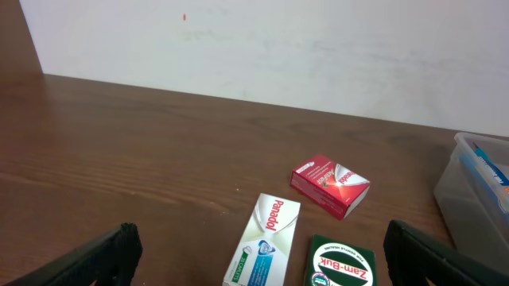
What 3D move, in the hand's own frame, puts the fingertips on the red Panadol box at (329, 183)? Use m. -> 0.097 m right / 0.125 m down / 0.212 m forward.
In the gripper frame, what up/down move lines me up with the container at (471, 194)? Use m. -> 0.114 m down.
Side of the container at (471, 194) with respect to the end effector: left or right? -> Right.
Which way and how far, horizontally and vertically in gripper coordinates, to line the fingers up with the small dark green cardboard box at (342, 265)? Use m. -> 0.083 m right / 0.141 m down.
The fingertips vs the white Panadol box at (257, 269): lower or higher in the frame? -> Higher.
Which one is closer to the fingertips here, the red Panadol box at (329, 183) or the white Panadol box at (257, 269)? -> The white Panadol box.
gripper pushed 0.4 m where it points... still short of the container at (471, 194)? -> Nope.
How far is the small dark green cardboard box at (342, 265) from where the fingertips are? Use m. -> 0.191 m.
